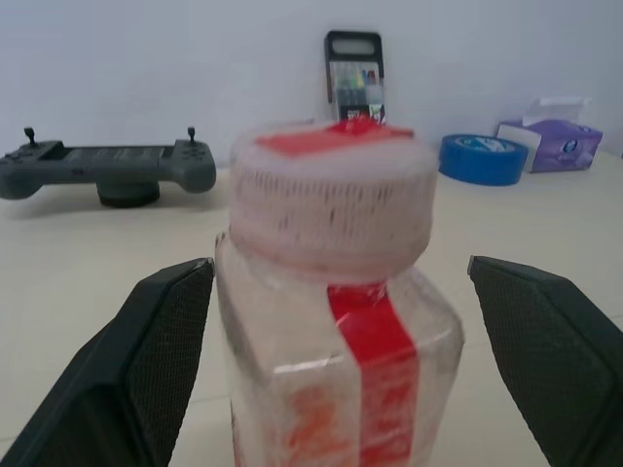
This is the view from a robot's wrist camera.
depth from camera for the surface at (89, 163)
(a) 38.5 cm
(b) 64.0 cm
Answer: (a) 38.5 cm
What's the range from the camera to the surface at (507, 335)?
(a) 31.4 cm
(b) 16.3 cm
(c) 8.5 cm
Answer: (c) 8.5 cm
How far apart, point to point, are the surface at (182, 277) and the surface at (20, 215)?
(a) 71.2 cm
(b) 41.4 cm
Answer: (b) 41.4 cm
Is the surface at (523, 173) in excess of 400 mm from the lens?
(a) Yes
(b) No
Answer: (a) Yes
